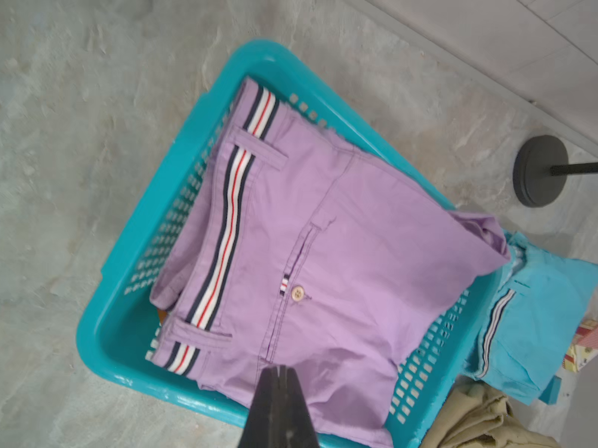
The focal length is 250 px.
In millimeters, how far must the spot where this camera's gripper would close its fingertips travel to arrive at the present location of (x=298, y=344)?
149

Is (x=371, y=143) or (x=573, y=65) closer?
(x=371, y=143)

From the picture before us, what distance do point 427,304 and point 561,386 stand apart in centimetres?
58.8

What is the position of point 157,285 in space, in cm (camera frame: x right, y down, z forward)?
(-11.1, 4.5, 19.1)

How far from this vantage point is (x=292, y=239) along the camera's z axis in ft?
0.735

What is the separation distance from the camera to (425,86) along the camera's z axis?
0.354m

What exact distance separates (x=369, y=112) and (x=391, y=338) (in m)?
0.258

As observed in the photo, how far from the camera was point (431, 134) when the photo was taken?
1.206 feet

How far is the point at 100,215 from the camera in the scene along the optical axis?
0.786 feet

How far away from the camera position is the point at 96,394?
0.253 m

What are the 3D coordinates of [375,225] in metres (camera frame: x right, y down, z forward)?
(0.073, 0.002, 0.245)

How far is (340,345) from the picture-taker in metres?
0.253

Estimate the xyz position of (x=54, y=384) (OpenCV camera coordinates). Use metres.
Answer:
(-0.246, 0.152, 0.239)

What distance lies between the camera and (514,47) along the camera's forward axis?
0.353m

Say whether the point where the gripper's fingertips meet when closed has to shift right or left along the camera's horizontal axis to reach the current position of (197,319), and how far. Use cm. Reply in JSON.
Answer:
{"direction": "left", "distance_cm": 7.3}

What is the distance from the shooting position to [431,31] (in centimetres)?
34.3

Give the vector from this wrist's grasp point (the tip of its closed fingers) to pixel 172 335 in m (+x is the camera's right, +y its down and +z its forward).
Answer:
(-0.087, 0.025, 0.083)

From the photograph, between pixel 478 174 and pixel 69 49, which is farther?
pixel 478 174

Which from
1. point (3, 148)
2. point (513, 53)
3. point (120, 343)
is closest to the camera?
point (120, 343)

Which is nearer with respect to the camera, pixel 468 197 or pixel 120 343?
pixel 120 343

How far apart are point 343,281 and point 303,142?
0.424 ft

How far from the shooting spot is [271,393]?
7.3cm

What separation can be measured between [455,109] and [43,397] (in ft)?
1.956

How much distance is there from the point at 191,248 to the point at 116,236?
4.37 inches

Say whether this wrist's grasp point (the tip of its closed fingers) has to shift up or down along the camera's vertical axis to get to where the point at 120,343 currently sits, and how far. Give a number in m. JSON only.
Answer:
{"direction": "down", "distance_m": 0.028}

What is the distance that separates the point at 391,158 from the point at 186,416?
0.350 m

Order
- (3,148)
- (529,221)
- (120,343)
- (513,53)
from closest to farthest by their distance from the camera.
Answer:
(120,343)
(3,148)
(513,53)
(529,221)
